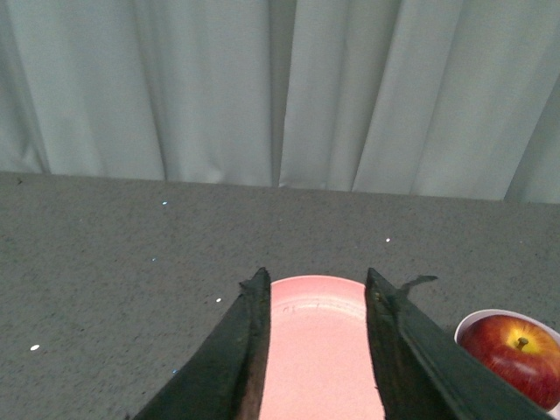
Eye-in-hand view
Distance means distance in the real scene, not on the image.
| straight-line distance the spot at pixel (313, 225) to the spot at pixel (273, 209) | 7.1 cm. |
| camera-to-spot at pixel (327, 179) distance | 60.1 cm. |
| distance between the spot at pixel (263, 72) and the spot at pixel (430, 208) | 34.2 cm. |
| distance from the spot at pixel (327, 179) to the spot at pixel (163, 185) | 28.0 cm. |
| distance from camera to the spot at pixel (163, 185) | 59.1 cm. |
